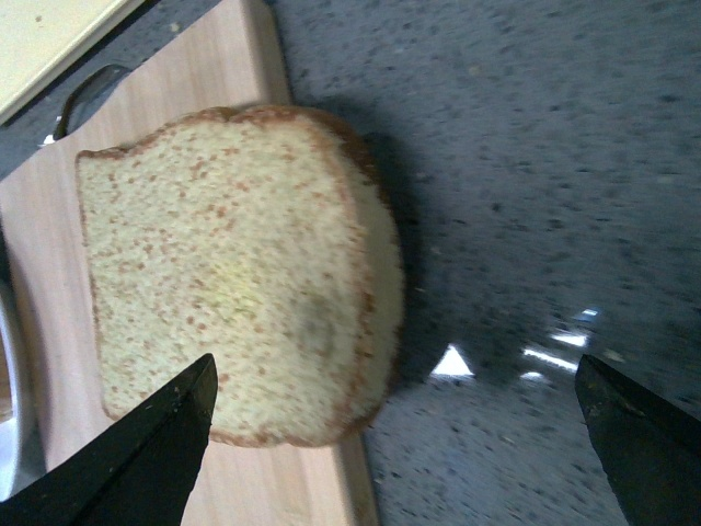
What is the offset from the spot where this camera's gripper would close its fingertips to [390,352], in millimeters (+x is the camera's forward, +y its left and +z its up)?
(16, -3, 0)

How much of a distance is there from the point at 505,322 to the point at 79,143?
212 mm

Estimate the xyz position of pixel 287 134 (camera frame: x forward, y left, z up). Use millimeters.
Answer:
(116, 17, 36)

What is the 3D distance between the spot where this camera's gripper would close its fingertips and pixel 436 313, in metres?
0.036

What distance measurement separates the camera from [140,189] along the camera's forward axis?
0.515ft

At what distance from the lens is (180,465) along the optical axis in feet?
0.273

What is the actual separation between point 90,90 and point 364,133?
168 millimetres

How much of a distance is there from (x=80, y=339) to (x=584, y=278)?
0.774 feet

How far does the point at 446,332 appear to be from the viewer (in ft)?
0.425

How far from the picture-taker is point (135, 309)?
0.543 feet

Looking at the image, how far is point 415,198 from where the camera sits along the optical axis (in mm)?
132

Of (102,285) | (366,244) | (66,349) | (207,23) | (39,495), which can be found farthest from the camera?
(66,349)

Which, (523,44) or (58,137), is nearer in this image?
(523,44)

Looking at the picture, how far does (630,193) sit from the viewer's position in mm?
102

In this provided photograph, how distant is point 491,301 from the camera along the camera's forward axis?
0.122 metres

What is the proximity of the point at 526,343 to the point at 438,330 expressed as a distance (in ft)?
0.082

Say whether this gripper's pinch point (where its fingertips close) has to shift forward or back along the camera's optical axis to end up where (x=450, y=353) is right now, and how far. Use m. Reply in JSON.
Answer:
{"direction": "forward", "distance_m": 0.029}

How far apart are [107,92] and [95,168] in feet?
0.200

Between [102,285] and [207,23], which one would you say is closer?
[207,23]

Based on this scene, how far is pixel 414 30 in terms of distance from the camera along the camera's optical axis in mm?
128

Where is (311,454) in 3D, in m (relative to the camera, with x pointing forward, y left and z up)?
(0.144, 0.013, -0.062)

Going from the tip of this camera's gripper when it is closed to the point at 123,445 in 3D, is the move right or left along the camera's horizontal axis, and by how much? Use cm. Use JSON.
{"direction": "left", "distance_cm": 4.5}

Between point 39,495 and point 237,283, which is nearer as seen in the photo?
point 39,495

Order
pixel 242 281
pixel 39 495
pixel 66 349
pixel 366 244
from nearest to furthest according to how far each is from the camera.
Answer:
pixel 39 495
pixel 366 244
pixel 242 281
pixel 66 349

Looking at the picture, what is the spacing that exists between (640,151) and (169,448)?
118mm

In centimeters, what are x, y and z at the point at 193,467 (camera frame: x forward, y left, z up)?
(9.0, 3.3, -4.1)

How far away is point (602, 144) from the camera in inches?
4.09
